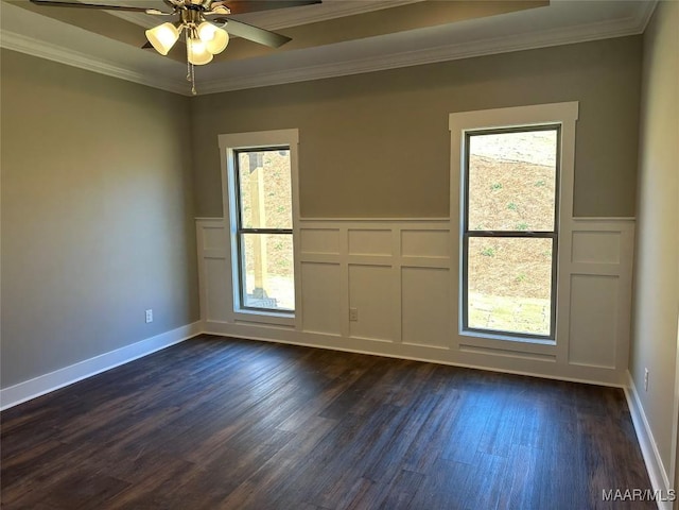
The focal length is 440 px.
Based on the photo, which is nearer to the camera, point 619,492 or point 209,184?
point 619,492

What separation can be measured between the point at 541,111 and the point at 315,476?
9.76ft

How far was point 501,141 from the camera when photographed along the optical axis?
3.59 metres

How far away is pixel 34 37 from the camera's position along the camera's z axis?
10.4ft

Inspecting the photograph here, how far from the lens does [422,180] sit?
12.4 feet

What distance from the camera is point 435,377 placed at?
356cm

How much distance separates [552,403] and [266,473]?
201 centimetres

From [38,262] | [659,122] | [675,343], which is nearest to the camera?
[675,343]

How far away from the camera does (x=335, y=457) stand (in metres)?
2.48

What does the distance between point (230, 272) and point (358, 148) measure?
1896mm

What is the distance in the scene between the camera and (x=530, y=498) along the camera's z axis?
2.11 metres

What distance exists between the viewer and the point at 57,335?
3494mm

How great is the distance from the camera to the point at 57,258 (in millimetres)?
3473

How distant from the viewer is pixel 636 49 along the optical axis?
309 centimetres

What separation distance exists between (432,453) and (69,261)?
3.09 metres

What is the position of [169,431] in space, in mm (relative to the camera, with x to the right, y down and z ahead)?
(-1082, 1122, 2807)

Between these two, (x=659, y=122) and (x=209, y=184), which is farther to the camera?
(x=209, y=184)

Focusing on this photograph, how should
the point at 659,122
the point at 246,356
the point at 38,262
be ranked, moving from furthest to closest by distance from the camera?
1. the point at 246,356
2. the point at 38,262
3. the point at 659,122

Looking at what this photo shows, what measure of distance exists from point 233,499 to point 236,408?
38.7 inches

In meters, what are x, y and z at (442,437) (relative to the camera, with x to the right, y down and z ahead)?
(0.63, 1.10, 2.67)

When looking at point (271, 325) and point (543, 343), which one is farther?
point (271, 325)

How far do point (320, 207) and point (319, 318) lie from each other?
1083 millimetres

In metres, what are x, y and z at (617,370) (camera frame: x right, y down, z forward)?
(2.08, 0.86, 3.31)
